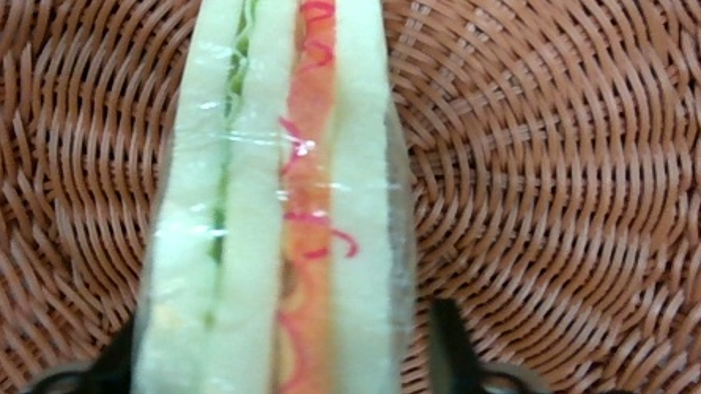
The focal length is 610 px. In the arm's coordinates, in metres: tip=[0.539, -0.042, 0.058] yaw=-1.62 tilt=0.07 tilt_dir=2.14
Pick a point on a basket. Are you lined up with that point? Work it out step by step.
Basket: pixel (597, 55)
Going straight down, the gripper lands at: (303, 322)
Error right in the picture: about 0.087 m
Error up in the picture: about 0.067 m
Picture right, in the arm's axes = (cos(yaw), sin(yaw)) = (cos(-1.62), sin(-1.62)) = (-0.049, -0.999)
Picture up, in the arm's axes = (-sin(yaw), cos(yaw)) = (0.999, -0.049)
Move = error right * picture right + error up * picture up = 0.087 * (-0.049, -0.999) + 0.067 * (0.999, -0.049) = (0.063, -0.090) m
Target = tip + move = (0.539, -0.042) + (0.063, -0.090) = (0.602, -0.132) m
Distance to move = sqrt(0.063^2 + (-0.090)^2) = 0.110 m
Lined up (within 0.02 m)? 0.110 >= 0.02, so no
